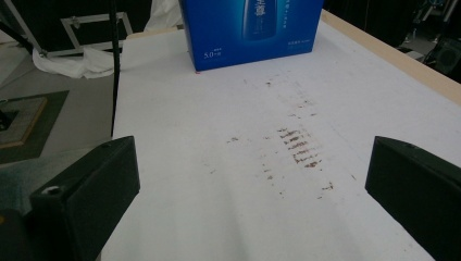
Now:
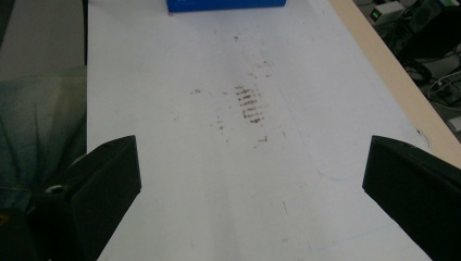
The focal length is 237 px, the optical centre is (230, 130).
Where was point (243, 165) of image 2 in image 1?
[309, 224]
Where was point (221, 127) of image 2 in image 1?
[269, 177]
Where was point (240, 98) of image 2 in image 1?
[287, 141]
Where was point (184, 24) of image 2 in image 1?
[212, 78]
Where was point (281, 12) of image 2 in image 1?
[310, 56]
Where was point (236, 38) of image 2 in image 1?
[268, 84]
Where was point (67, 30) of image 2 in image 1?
[104, 118]
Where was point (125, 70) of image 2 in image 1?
[153, 126]
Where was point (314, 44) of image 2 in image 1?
[355, 78]
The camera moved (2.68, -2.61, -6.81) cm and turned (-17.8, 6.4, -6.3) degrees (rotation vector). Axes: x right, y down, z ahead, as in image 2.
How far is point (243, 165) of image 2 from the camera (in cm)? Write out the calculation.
Match in image 1: (309, 224)
Lens distortion: small
Without the rotation = (309, 224) rotated by (17.8, -6.4, 6.3) degrees = (270, 150)
Shift in x = 270 − 243 = 27 px
Pixels from centre = 270 − 230 = 40 px
Depth = (focal length × move right − pixels from centre × move ahead) / shift = (237 × 2.68 − 40 × (-6.81)) / 27 = (635.16 − (-272.4)) / 27 = 907.56 / 27 = 33.6 cm
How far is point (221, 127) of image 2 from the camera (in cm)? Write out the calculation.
Match in image 1: (269, 177)
Lens distortion: small
Without the rotation = (269, 177) rotated by (17.8, -6.4, 6.3) degrees = (240, 105)
Shift in y = 105 − 127 = -22 px
Pixels from centre = 105 − 130 = -25 px
Depth = (focal length × move down − pixels from centre × move ahead) / shift = (237 × (-2.61) − (-25) × (-6.81)) / (-22) = (-618.57 − 170.25) / (-22) = -788.82 / (-22) = 35.9 cm
